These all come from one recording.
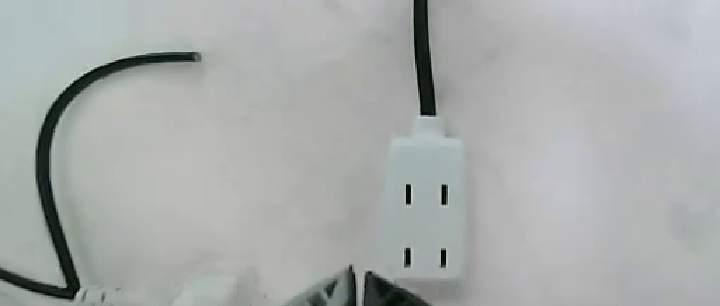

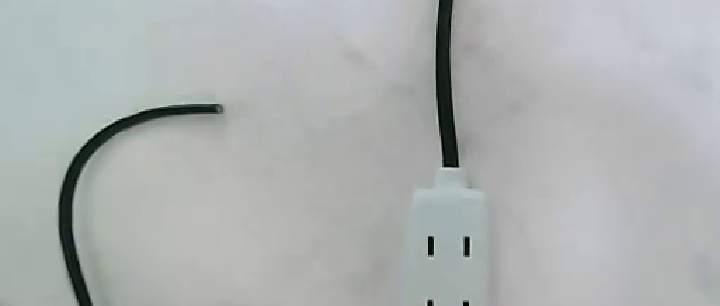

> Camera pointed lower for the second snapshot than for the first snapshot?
No.
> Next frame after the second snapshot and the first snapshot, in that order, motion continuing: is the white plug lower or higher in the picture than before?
Higher.
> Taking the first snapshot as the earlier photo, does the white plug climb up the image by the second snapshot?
No.
